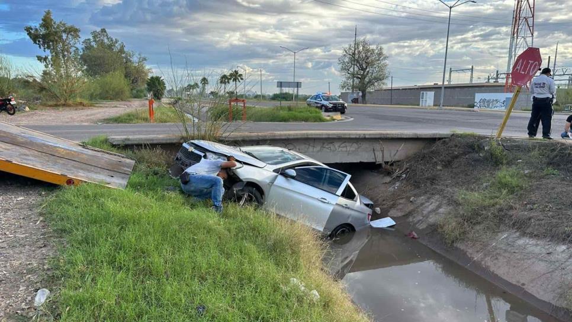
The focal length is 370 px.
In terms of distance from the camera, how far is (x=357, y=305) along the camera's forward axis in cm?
539

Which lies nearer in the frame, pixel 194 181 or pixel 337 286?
pixel 337 286

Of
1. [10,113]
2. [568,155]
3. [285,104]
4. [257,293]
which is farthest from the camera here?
[285,104]

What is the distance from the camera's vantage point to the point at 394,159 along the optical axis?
12.3 metres

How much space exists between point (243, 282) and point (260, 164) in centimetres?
332

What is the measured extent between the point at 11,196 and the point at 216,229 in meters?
3.33

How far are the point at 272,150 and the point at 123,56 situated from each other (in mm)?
79267

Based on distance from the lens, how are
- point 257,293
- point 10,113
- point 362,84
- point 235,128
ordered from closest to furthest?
point 257,293, point 235,128, point 10,113, point 362,84

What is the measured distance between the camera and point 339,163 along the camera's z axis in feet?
39.1

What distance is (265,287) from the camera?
149 inches

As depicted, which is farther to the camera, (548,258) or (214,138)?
(214,138)

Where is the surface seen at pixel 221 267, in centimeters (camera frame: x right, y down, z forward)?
(-68, 112, 392)

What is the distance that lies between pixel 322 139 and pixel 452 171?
12.5 feet

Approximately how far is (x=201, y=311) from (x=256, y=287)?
0.72 metres

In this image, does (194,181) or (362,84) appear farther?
(362,84)

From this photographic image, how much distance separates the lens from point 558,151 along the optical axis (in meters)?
9.11

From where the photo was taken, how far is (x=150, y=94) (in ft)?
63.1

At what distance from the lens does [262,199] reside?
674 cm

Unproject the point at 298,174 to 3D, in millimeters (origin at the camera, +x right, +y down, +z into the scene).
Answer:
(237, 260, 7293)

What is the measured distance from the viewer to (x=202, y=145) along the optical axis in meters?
7.04

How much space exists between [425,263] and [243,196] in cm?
394

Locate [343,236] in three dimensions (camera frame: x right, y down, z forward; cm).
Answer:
(127, 166, 821)

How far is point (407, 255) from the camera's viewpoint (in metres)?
7.88
